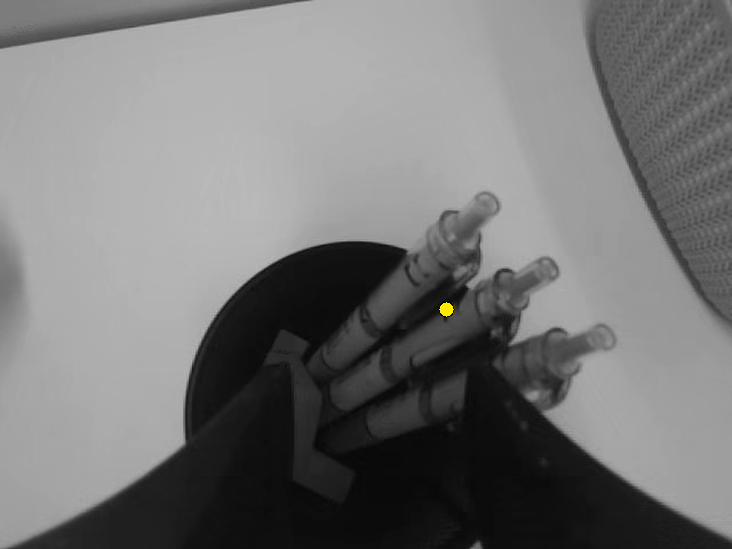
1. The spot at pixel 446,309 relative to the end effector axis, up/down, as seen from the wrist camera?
Moving 11 millimeters up aligns it.
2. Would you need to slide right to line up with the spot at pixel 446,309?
Yes
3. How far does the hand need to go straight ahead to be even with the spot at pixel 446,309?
31 millimeters in the pointing direction.
